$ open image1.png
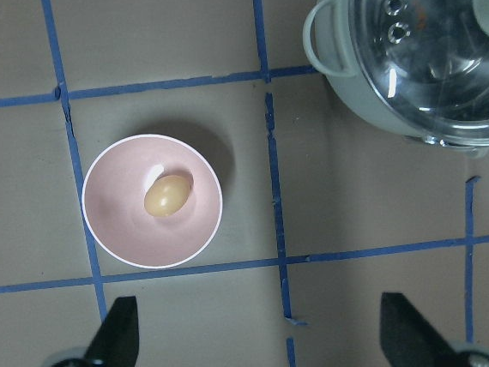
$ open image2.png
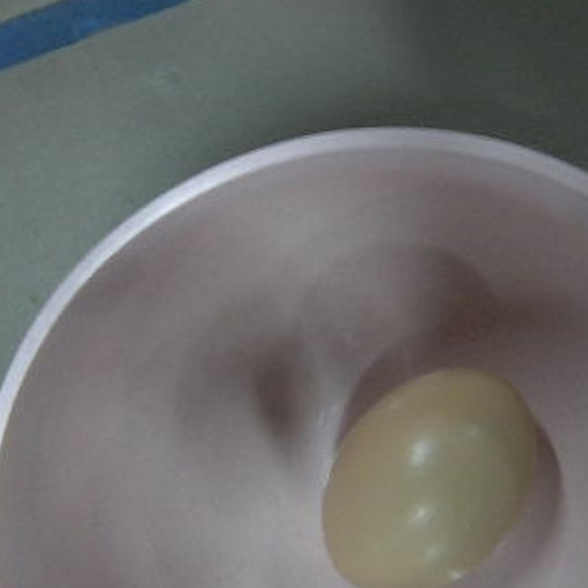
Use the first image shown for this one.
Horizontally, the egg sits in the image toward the left.
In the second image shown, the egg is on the right.
